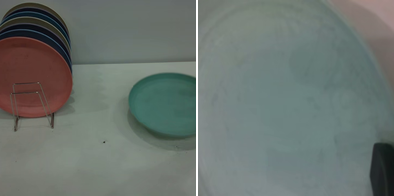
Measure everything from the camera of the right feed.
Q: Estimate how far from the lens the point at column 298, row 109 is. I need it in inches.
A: It's about 7.0in away.
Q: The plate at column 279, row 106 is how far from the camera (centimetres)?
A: The camera is 18.4cm from the plate at column 279, row 106.
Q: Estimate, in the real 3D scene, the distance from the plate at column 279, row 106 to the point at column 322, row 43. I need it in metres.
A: It comes to 0.056m.
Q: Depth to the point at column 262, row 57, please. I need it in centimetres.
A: Maybe 18.6cm.
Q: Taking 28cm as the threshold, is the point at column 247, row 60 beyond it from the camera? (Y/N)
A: N
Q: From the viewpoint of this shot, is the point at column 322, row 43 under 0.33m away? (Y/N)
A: Y
